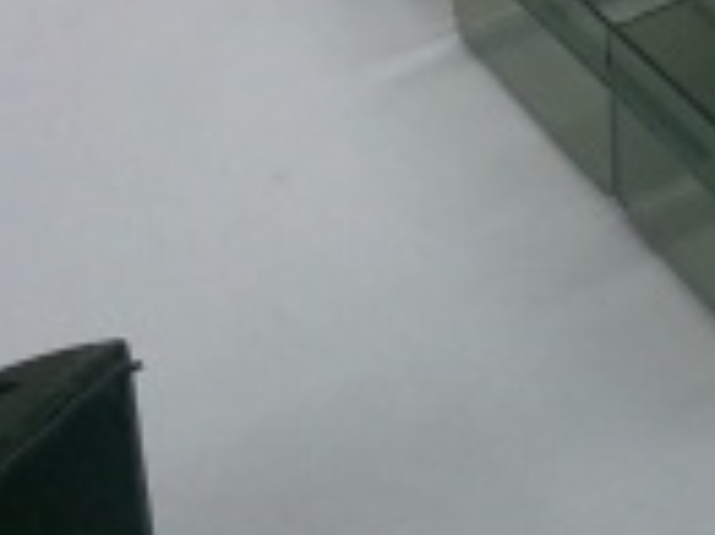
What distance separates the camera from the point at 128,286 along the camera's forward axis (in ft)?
0.711

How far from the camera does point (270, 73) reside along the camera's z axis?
253 mm

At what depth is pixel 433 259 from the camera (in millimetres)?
209

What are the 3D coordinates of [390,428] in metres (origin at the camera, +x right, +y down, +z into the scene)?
(0.006, 0.025, 0.186)

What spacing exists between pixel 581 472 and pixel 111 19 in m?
0.156

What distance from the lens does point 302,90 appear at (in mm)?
247

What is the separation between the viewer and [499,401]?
0.186m

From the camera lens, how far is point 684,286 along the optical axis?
195mm

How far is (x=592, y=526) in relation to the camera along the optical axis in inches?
6.61

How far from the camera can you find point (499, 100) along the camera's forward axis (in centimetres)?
23.5

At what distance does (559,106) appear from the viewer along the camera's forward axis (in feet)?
0.692

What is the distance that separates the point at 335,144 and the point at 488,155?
30mm

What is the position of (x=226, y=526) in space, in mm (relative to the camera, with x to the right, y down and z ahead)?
(-18, 38, 179)

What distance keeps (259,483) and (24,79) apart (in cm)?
12.0

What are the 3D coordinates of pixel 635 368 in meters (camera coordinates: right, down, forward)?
(0.045, 0.016, 0.186)
